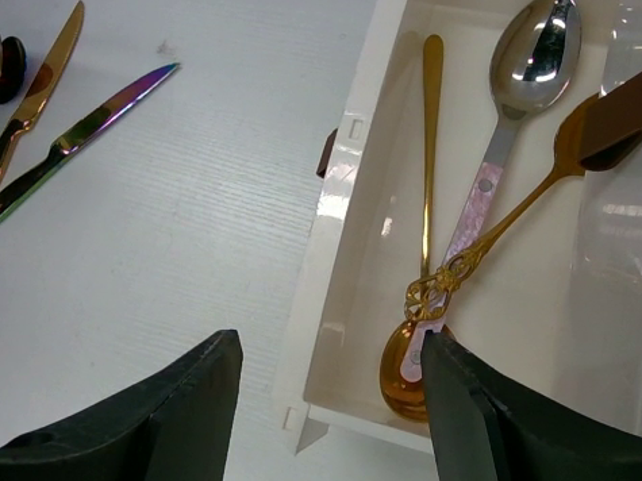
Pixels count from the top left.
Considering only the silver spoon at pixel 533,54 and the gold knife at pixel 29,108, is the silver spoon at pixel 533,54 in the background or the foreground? The foreground.
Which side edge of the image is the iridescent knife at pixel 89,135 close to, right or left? Left.
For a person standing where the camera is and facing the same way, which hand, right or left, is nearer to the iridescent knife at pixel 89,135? Left.
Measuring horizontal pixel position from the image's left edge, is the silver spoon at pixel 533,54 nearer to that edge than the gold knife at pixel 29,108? No.
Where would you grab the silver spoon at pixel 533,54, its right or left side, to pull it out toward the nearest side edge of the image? Right.
